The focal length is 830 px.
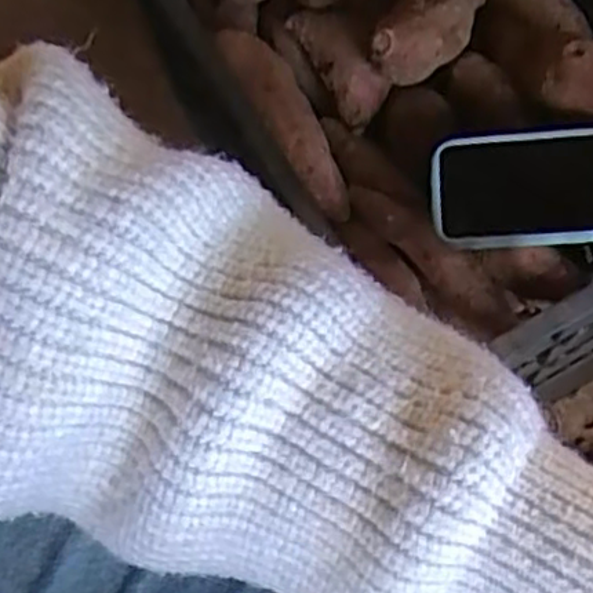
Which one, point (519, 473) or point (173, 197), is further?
point (173, 197)

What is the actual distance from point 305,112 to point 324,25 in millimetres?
92

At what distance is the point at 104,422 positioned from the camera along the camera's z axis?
9.49 inches

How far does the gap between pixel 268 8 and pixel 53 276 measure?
0.579 metres

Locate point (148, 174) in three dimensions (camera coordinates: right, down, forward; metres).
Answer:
(-0.040, -0.032, 0.240)

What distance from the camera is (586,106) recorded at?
1.991 feet

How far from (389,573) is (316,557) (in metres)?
0.027

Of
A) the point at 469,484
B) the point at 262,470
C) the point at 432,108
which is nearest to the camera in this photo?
the point at 469,484

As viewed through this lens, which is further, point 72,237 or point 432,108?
point 432,108

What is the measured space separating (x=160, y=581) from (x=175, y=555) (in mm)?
90

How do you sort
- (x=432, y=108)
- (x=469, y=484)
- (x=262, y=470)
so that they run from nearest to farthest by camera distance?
(x=469, y=484) → (x=262, y=470) → (x=432, y=108)

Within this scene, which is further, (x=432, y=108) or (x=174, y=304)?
(x=432, y=108)

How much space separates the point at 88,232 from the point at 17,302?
0.025 meters

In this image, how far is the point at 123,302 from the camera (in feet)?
0.756

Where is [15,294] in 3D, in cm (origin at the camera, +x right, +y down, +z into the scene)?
(-6.9, 0.0, 22.0)

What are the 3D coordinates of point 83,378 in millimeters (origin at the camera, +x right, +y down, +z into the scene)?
(-56, 22, 229)

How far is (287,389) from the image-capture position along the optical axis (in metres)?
0.227

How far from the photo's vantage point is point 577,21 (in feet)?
2.221

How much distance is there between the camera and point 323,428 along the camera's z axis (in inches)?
8.89

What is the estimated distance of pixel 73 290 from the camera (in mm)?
221

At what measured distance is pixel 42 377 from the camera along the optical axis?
8.74 inches

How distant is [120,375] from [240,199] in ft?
0.218

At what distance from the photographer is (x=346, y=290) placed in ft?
0.792
